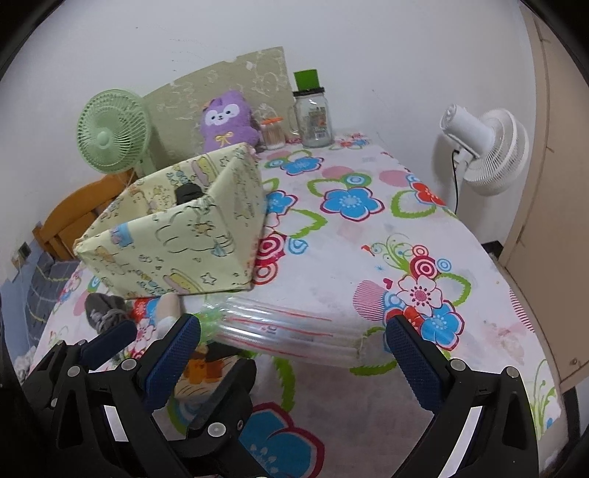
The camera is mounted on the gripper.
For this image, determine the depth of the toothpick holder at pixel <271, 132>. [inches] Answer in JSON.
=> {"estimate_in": 19.8}
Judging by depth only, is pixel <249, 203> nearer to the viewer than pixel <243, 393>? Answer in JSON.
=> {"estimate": false}
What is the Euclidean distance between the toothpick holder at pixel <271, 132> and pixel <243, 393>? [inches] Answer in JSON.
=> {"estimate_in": 21.6}
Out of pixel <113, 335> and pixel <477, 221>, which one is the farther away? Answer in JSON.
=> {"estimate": "pixel <477, 221>"}
